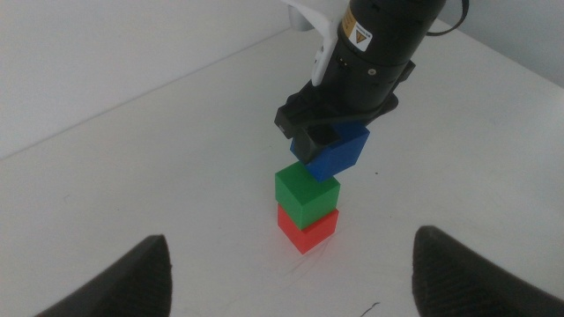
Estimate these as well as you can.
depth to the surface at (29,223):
0.518 meters
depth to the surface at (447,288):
0.097 meters
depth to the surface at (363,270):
0.465 meters
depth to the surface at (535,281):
0.450 meters
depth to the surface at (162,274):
0.110 meters
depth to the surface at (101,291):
0.084 meters
